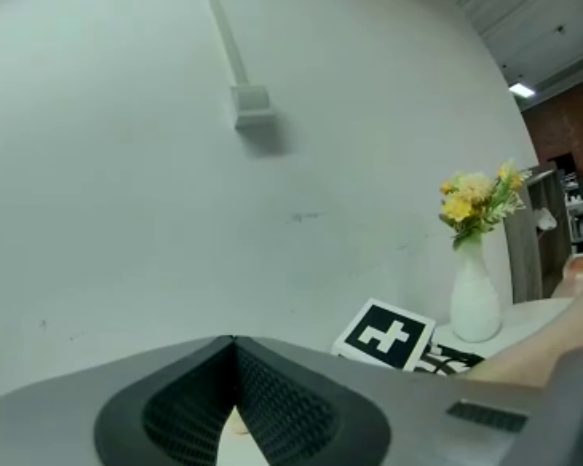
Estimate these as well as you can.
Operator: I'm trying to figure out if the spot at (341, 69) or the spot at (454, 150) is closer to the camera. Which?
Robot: spot at (341, 69)
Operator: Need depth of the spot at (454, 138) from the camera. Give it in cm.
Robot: 80.0
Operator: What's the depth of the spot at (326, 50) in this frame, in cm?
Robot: 60.5
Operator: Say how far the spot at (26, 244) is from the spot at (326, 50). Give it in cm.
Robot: 88.3
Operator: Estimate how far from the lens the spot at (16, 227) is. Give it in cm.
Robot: 27.2
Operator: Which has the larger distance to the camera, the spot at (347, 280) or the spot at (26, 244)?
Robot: spot at (347, 280)
